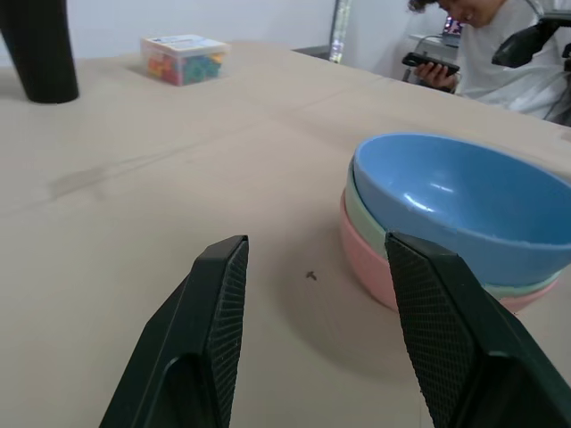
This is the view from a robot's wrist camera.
Does pixel 66,225 fall at a range of less than 10 centimetres from the camera?
A) Yes
B) No
Answer: B
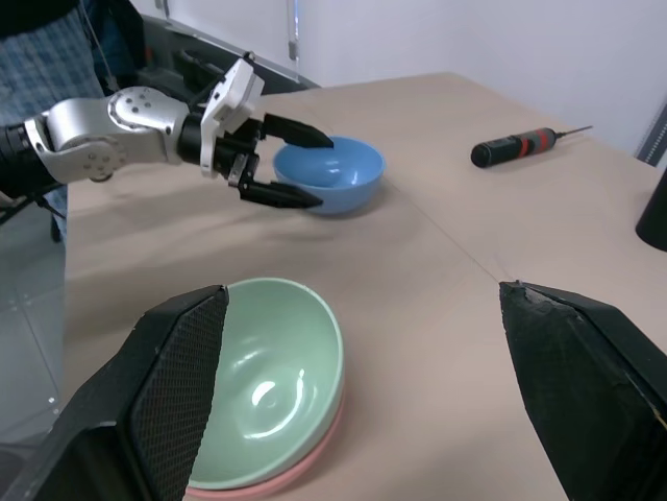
Does pixel 569,469 fall at a range of less than 2.9 centimetres from the camera?
A) No
B) Yes
Answer: A
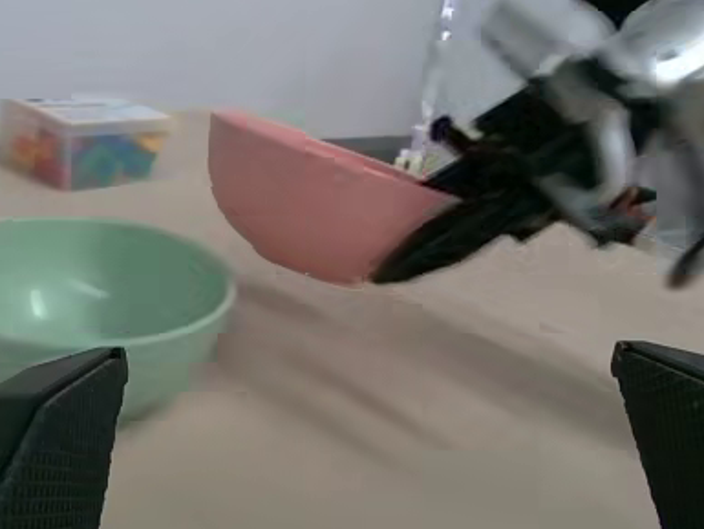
Does pixel 681,121 fall at a range of less than 10 centimetres from the camera?
A) Yes
B) No
Answer: B
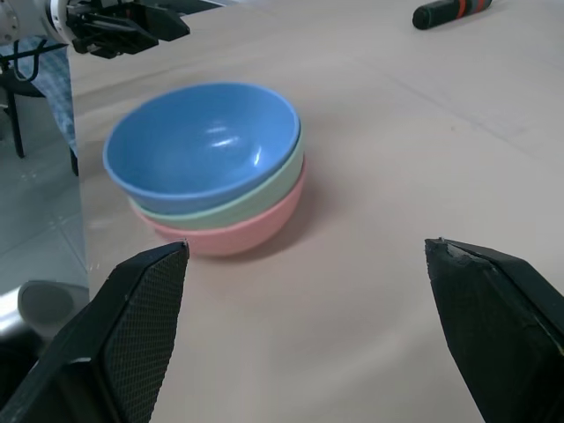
Does pixel 270,107 fall at a range of less than 20 centimetres from the camera?
A) No
B) Yes
Answer: A
